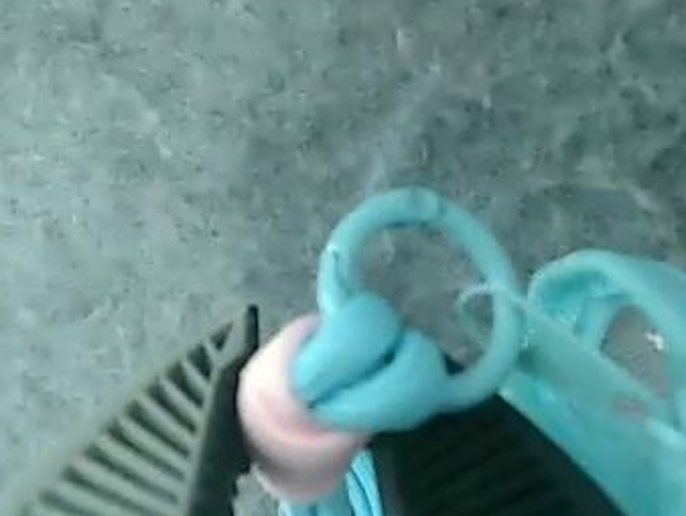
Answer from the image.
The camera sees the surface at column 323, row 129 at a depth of 19.3 cm.
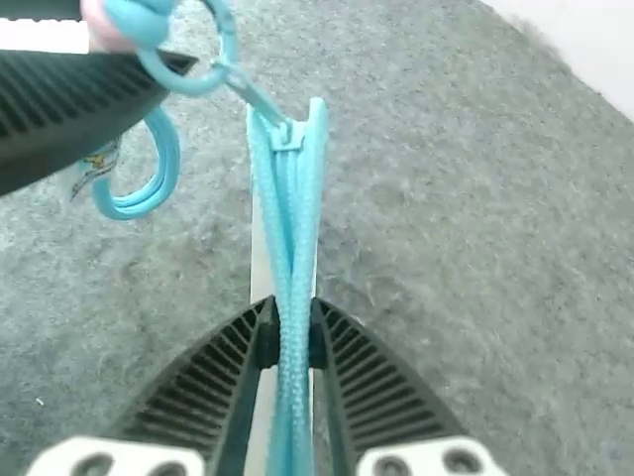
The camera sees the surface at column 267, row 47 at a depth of 34.2 cm.
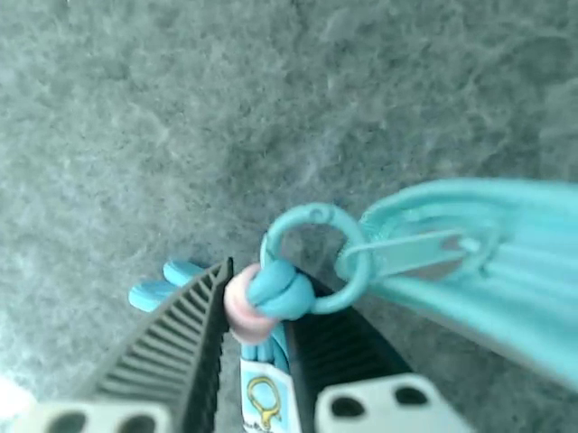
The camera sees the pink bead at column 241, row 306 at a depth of 10.4 cm.
